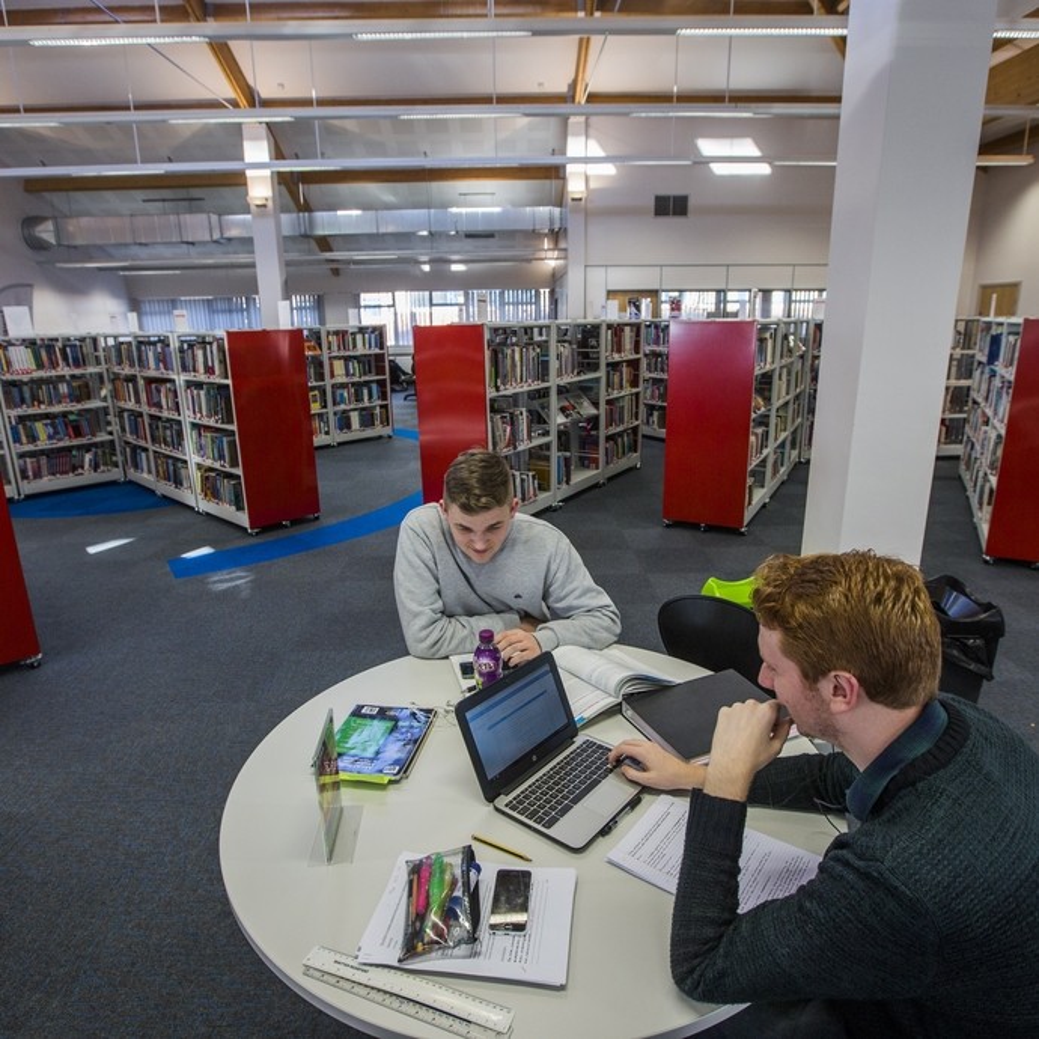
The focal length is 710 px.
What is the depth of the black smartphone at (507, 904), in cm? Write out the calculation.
Edges: (512, 868), (507, 932)
Physical size across the line of sight ≈ 11.1 cm
Size in the image = sqrt((512 - 507)^2 + (932 - 868)^2) = 64 px
Distance from the camera = focal length * physical size / size in the image = 710 * 11.1 / 64 = 123.1 cm
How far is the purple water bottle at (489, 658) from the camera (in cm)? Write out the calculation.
Edges: (481, 629), (491, 684)
Physical size across the line of sight ≈ 14.5 cm
Size in the image = sqrt((491 - 481)^2 + (684 - 629)^2) = 56 px
Distance from the camera = focal length * physical size / size in the image = 710 * 14.5 / 56 = 183.8 cm
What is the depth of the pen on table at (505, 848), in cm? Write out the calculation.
Edges: (471, 836), (532, 861)
Physical size across the line of sight ≈ 12.7 cm
Size in the image = sqrt((532 - 471)^2 + (861 - 836)^2) = 66 px
Distance from the camera = focal length * physical size / size in the image = 710 * 12.7 / 66 = 136.6 cm
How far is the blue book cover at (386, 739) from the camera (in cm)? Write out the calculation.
Edges: (335, 732), (429, 732)
Physical size across the line of sight ≈ 22.5 cm
Size in the image = 429 - 335 = 94 px
Distance from the camera = focal length * physical size / size in the image = 710 * 22.5 / 94 = 169.9 cm
